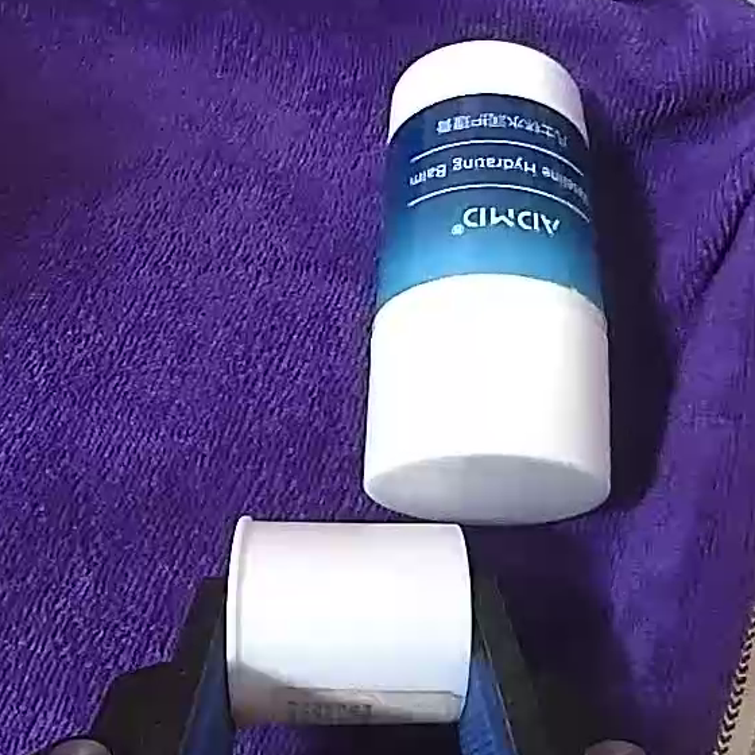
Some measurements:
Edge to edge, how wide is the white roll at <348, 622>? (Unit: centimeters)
~3 centimetres

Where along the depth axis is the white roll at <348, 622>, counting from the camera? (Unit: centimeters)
~10 centimetres

